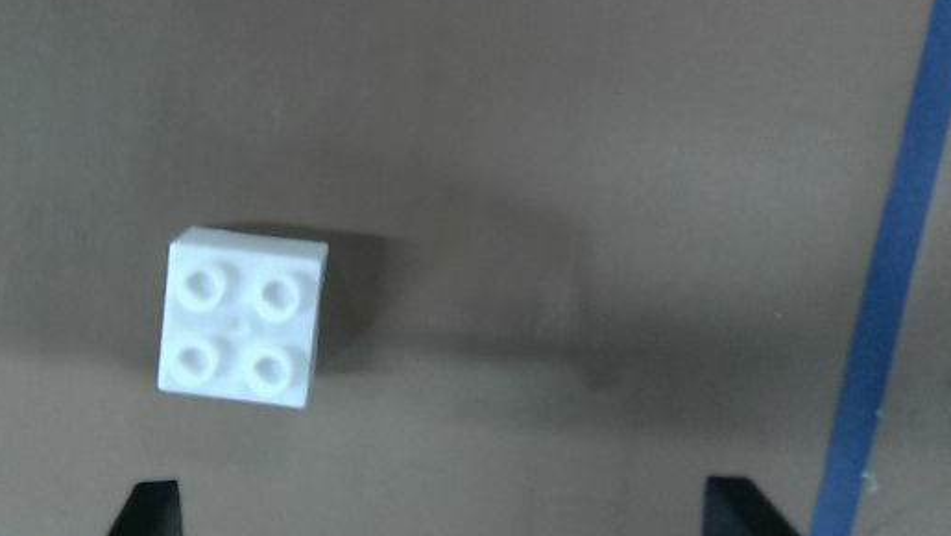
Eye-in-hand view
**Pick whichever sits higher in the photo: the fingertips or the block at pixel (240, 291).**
the block at pixel (240, 291)

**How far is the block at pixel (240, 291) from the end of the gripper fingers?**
approximately 5.7 centimeters

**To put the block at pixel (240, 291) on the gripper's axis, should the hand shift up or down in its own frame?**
up

